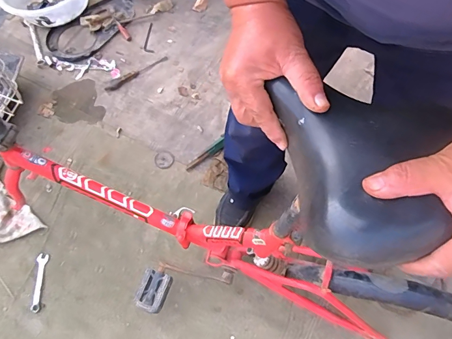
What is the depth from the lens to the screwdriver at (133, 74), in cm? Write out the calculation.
Opposite edges: (104, 89), (167, 58)
True size across the line of sight ≈ 24.5 cm
Size in pixels = √((167 - 104)² + (89 - 58)²) = 70 px
Focal length ≈ 370 px
Distance from the camera = focal length · true size / size in pixels = 370 · 24.5 / 70 = 129.5 cm
